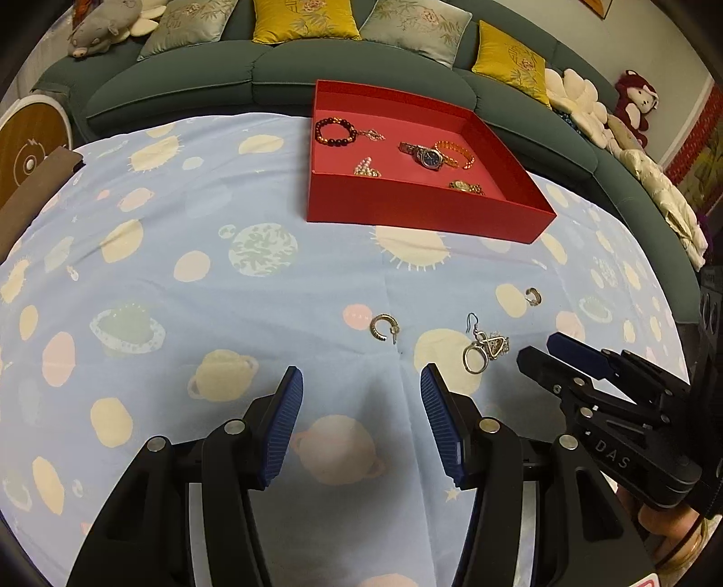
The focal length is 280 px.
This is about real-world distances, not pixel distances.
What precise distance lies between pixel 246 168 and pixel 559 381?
303 millimetres

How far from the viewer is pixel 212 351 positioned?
0.15m

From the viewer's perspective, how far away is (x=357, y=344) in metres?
0.17

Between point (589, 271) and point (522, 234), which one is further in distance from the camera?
point (589, 271)

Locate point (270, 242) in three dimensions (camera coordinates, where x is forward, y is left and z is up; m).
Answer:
(0.198, 0.069, 0.046)

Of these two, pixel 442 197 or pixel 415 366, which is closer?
pixel 415 366

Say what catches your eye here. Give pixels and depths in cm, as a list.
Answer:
- red box [429,212]: 21.7 cm
- blue planet-print cloth [149,280]: 16.1 cm

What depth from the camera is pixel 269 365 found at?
155mm

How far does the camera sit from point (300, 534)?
11.0 cm

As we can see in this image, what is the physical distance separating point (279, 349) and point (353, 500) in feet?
0.32

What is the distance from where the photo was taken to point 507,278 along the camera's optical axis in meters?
0.23

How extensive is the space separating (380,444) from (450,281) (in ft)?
0.43

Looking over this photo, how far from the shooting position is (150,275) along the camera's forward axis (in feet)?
0.53

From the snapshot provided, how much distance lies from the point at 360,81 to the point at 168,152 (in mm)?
641

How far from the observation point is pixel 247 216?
206 millimetres

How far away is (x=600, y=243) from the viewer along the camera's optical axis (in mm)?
330

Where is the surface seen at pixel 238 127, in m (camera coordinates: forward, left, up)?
(0.271, 0.153, 0.218)

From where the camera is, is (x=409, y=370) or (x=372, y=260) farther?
(x=372, y=260)
